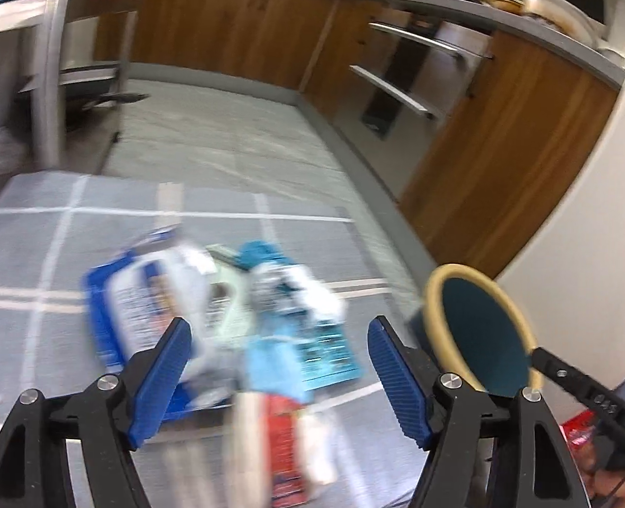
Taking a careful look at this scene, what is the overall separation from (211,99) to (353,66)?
0.688 meters

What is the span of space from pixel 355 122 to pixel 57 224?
108.4cm

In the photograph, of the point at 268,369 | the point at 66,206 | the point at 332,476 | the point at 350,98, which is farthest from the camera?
the point at 350,98

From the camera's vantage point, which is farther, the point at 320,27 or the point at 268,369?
the point at 320,27

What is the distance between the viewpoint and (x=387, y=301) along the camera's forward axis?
35.7cm

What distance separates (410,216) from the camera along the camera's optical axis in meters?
0.840

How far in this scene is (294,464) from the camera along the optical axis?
0.164m

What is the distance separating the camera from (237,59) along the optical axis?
50.77 inches

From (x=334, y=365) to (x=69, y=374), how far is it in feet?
0.728

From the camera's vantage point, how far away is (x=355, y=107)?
3.572 feet

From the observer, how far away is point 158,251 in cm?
20.5

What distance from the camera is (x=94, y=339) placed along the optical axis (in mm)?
183

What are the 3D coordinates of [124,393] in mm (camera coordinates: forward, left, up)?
(63, 50, -39)

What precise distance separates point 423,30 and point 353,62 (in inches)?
16.32

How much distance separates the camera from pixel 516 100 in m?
0.504

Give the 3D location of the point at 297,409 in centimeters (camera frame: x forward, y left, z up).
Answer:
(19.2, 0.8, -11.1)

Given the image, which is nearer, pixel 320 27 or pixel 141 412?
pixel 141 412

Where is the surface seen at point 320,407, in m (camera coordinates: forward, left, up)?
(0.229, -0.009, -0.129)

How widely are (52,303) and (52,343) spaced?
40 millimetres

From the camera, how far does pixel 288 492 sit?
154 mm

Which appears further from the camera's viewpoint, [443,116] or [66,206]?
[443,116]

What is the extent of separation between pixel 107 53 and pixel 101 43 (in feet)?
0.227

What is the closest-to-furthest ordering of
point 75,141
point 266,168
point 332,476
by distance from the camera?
1. point 332,476
2. point 75,141
3. point 266,168
